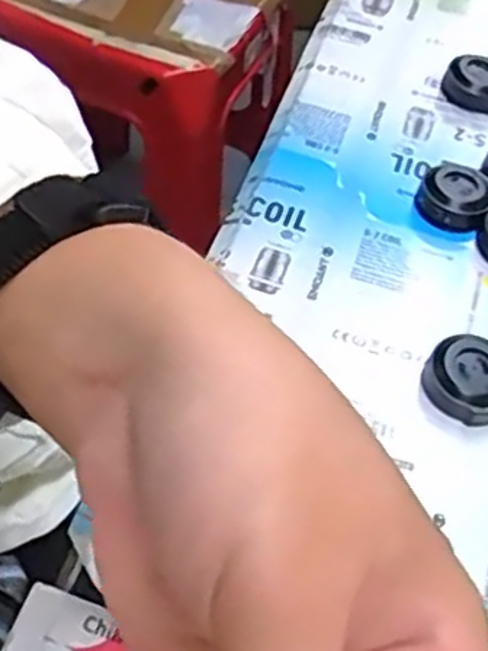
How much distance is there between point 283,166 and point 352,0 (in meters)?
0.132

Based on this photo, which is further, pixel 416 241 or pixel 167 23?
pixel 167 23

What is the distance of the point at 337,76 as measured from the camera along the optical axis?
0.405m

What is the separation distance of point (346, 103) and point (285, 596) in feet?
1.014

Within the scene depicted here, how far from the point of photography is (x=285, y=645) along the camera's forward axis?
4.90 inches

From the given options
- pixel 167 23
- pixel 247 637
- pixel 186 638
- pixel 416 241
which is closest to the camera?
pixel 247 637

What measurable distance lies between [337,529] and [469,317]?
0.701 feet

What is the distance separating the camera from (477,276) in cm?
33.9

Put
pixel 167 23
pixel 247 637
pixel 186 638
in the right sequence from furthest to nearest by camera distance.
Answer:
pixel 167 23, pixel 186 638, pixel 247 637

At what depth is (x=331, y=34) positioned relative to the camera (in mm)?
425

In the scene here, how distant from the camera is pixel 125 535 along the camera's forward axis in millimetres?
160

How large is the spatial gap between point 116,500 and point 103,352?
0.095 feet

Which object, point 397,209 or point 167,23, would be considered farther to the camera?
point 167,23

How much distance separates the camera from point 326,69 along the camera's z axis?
0.407m

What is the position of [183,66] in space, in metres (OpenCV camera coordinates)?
(-0.063, -0.271, 0.904)

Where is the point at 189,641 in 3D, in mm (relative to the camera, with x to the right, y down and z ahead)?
(-10, 56, 158)

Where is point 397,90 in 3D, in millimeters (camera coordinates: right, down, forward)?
(71, -109, 402)

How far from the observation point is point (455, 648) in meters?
0.139

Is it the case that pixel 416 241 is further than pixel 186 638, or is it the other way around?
pixel 416 241

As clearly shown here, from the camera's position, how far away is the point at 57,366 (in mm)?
179

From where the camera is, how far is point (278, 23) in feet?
3.332

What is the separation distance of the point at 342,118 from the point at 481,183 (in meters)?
0.073
